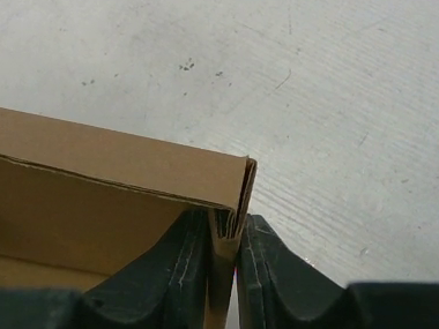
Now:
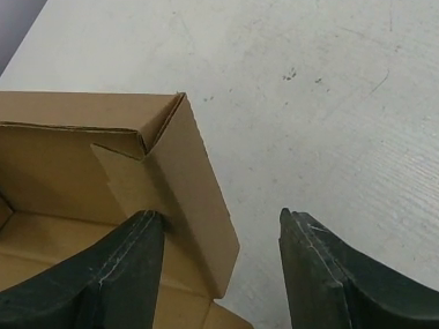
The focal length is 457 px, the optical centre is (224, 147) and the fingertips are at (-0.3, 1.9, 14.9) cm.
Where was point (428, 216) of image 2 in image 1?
[334, 206]
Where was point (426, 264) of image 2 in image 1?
[337, 251]
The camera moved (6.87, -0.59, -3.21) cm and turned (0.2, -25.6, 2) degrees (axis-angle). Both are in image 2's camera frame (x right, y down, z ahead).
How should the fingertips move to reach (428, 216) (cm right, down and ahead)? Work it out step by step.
Same point in image 1: (334, 206)
Lens distortion: small
Without the rotation = (334, 206) rotated by (-0.2, 25.6, -2) degrees = (599, 214)
Disparity in x = 599 - 428 = 171 px
Pixels from centre = 599 - 224 = 375 px
Depth = (focal length * move right - pixels from centre * move ahead) / disparity = (457 * 6.87 - 375 * (-3.21)) / 171 = (3139.59 - (-1203.75)) / 171 = 4343.34 / 171 = 25.4 cm
Right of the camera = (x - centre x) * depth / focal length = (428 - 224) * 25.4 / 457 = 11.3 cm
Down from the camera = (y - centre y) * depth / focal length = (216 - 147) * 25.4 / 457 = 3.8 cm
From the fingertips = (right, down, depth) - fingertips = (11.3, 3.8, 25.4) - (-0.3, 1.9, 14.9) = (11.6, 1.9, 10.5) cm
Between the fingers? no
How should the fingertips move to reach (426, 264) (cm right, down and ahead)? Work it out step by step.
Same point in image 1: (337, 251)
Lens distortion: small
Without the rotation = (337, 251) rotated by (-0.2, 25.6, -2) degrees = (606, 271)
Disparity in x = 606 - 426 = 180 px
Pixels from centre = 606 - 224 = 382 px
Depth = (focal length * move right - pixels from centre * move ahead) / disparity = (457 * 6.87 - 382 * (-3.21)) / 180 = (3139.59 - (-1226.22)) / 180 = 4365.81 / 180 = 24.3 cm
Right of the camera: about 10.9 cm
Down from the camera: about 6.3 cm
From the fingertips = (right, down, depth) - fingertips = (10.9, 6.3, 24.3) - (-0.3, 1.9, 14.9) = (11.2, 4.4, 9.4) cm
Between the fingers? no
